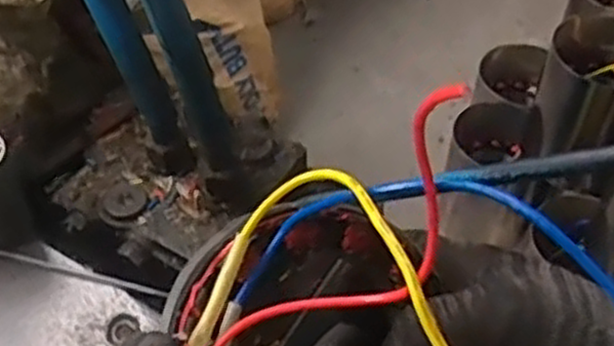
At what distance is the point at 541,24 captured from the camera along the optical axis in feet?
4.329

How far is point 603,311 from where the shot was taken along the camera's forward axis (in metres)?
0.288

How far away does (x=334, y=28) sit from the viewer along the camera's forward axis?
1347mm

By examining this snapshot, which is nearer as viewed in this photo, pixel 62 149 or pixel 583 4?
pixel 62 149

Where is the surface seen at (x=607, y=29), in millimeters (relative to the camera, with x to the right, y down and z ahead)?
(331, -159, 874)

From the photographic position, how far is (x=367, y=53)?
1.344 m

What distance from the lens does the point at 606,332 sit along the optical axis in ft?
0.931

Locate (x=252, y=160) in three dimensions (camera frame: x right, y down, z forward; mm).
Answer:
(-46, -10, 655)

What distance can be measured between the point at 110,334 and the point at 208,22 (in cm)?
65.1

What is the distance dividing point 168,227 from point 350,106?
0.612 m

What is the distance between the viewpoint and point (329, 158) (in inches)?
46.21

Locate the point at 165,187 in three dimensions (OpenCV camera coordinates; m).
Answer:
(-0.115, 0.012, 0.631)

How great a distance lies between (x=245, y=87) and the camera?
1069mm

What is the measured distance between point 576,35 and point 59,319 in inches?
25.24

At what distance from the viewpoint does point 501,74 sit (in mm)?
1060

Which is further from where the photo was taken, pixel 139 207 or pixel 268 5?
pixel 268 5

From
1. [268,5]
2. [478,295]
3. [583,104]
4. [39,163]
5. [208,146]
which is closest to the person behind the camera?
[478,295]

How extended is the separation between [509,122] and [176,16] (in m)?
0.590

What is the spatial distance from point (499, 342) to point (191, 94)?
32.6cm

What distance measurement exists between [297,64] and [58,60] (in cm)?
68.1

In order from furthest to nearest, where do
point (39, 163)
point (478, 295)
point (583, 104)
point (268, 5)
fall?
point (268, 5)
point (583, 104)
point (39, 163)
point (478, 295)

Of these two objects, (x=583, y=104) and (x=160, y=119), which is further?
(x=583, y=104)

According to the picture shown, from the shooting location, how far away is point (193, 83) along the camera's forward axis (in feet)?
1.779
